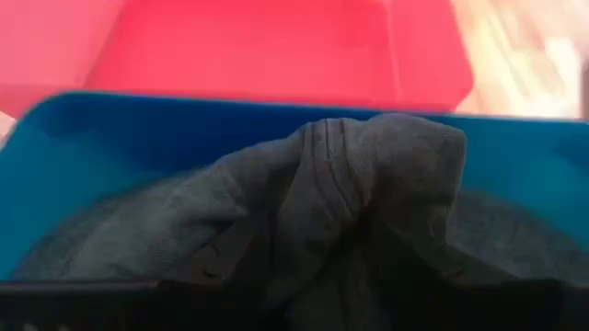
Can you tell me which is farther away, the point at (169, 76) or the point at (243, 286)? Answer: The point at (169, 76).
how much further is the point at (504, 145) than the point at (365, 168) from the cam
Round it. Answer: Roughly 4 cm.
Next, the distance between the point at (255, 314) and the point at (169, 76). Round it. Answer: Roughly 19 cm.
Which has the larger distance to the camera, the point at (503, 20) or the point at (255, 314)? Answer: The point at (503, 20).
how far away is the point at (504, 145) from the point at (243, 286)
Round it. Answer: Roughly 13 cm.
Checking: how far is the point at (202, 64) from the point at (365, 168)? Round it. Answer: Roughly 18 cm.
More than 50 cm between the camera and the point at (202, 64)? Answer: No.
